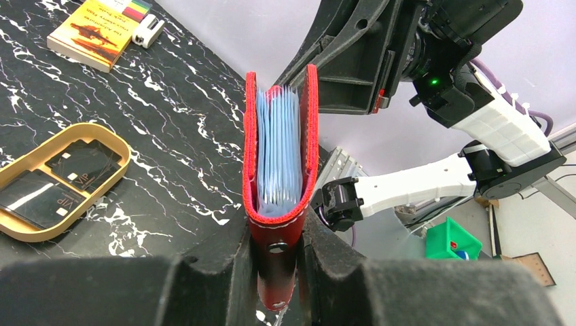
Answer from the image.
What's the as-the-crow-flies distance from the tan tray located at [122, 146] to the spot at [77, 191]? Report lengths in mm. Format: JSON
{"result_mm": 96}

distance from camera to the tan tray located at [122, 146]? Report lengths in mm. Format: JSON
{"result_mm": 485}

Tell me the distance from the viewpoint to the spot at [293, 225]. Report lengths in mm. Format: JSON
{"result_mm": 89}

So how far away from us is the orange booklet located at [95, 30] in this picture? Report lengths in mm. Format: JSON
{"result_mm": 597}

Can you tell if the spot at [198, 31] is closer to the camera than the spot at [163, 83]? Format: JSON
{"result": false}

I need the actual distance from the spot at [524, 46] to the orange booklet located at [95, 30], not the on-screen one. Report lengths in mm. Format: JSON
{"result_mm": 861}

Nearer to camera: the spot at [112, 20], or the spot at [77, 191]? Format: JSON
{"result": "spot at [77, 191]"}

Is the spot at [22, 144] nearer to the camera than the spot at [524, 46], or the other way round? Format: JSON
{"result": "spot at [22, 144]"}

